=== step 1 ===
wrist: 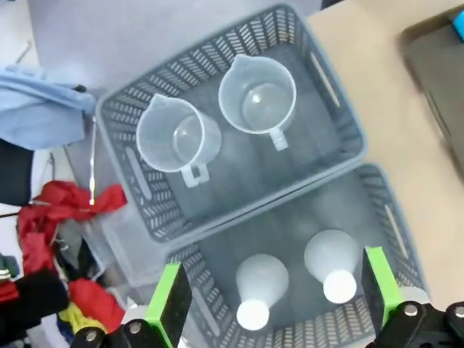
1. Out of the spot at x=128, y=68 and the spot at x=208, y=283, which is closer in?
the spot at x=208, y=283
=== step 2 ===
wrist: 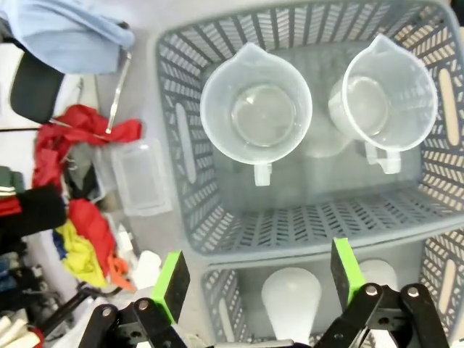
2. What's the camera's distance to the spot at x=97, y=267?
1.19 meters
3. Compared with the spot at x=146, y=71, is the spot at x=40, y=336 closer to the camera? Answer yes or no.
yes
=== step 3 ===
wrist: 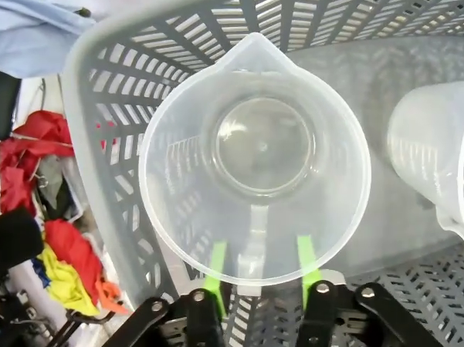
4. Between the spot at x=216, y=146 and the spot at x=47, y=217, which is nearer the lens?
the spot at x=216, y=146
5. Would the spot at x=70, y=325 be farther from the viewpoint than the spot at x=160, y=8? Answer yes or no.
yes
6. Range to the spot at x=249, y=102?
0.19 meters
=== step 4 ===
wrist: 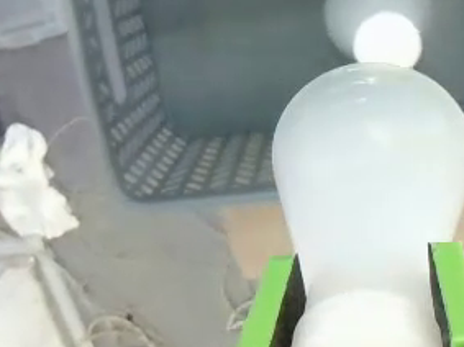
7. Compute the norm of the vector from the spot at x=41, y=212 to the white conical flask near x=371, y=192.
1.58 meters
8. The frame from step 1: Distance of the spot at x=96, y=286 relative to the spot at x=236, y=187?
1.24 meters
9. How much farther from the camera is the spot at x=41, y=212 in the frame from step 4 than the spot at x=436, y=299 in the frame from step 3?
1.48 meters
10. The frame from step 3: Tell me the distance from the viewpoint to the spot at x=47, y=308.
1.55 meters
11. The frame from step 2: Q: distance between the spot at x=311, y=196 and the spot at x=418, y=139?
0.16 meters
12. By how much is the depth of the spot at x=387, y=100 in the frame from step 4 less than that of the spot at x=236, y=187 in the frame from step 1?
0.30 meters
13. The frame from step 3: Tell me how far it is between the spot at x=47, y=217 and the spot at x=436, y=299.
1.44 meters
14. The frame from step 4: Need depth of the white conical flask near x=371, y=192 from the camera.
0.17 meters
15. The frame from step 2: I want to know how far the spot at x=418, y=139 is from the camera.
0.19 meters
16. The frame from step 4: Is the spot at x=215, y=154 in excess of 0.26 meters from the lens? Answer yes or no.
yes
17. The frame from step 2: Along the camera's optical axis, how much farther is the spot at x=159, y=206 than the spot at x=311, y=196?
1.01 meters
